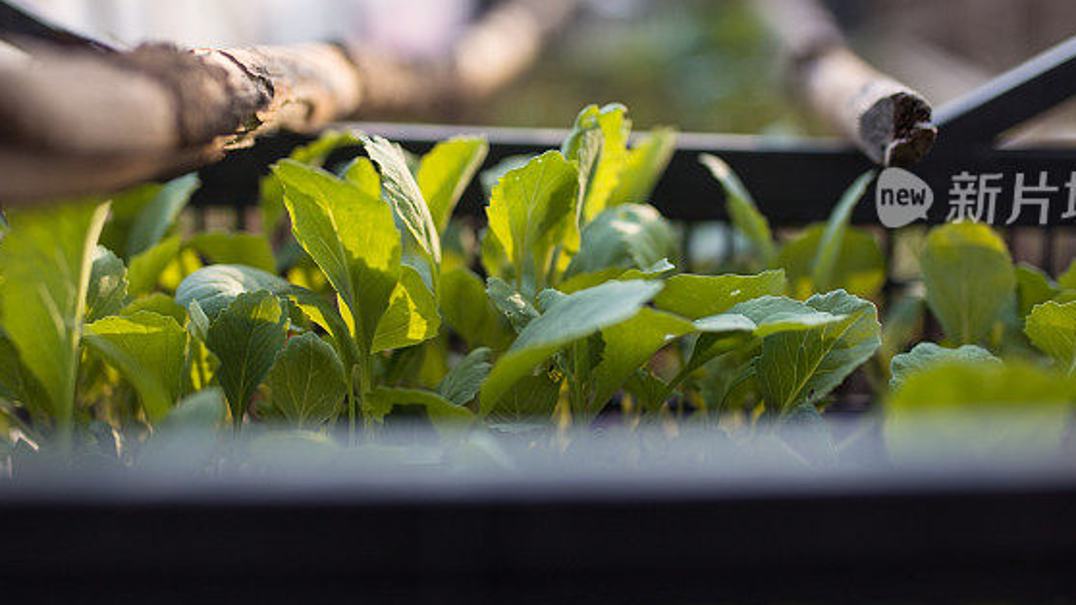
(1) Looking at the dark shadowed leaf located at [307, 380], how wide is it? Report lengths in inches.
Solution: 1.0 inches
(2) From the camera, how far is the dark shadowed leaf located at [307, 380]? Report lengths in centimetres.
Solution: 51.3 centimetres
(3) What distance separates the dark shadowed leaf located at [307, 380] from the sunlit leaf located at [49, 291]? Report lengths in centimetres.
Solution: 9.6 centimetres
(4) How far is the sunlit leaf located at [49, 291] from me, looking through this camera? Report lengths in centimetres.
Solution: 45.7 centimetres
